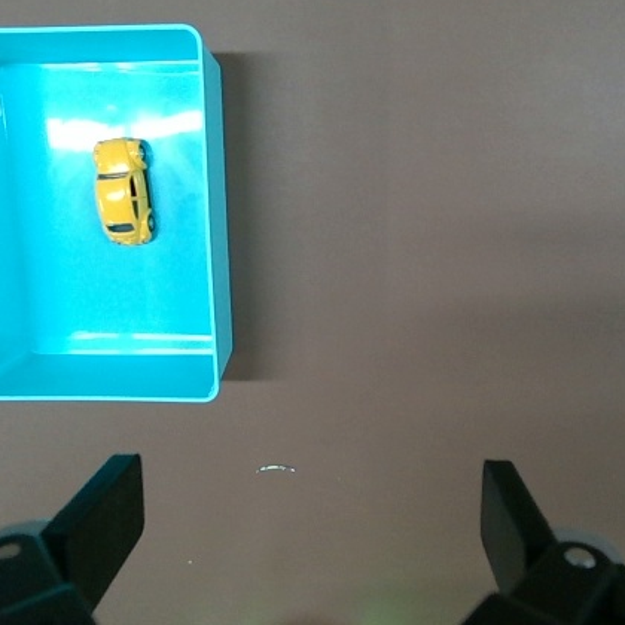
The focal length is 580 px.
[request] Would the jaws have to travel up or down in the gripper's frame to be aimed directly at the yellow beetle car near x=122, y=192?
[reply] Up.
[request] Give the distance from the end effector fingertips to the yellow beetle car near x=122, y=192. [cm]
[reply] 45.0 cm.
